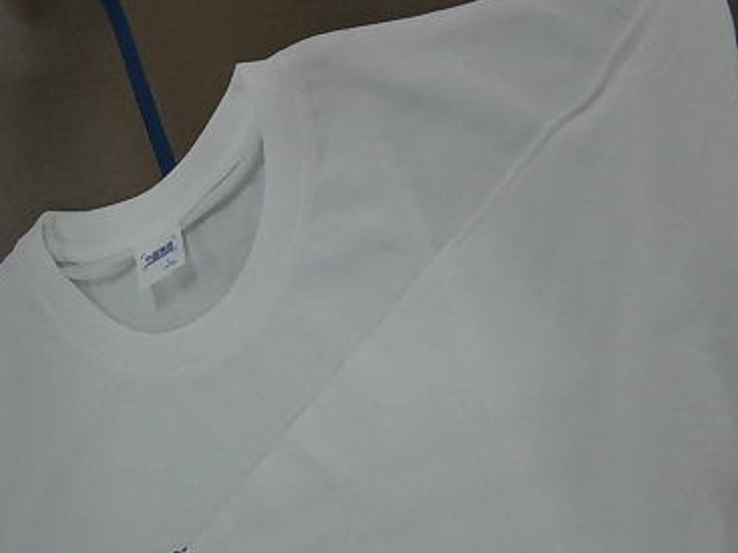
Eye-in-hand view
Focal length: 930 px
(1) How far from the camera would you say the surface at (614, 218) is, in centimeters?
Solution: 36.3 cm
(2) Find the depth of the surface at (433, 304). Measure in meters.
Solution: 0.398 m
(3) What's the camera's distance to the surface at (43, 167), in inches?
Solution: 20.1 in
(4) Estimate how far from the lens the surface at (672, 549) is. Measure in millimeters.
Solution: 347 mm
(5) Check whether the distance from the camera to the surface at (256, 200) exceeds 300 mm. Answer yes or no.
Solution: Yes
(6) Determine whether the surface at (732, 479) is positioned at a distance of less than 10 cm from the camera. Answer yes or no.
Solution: No
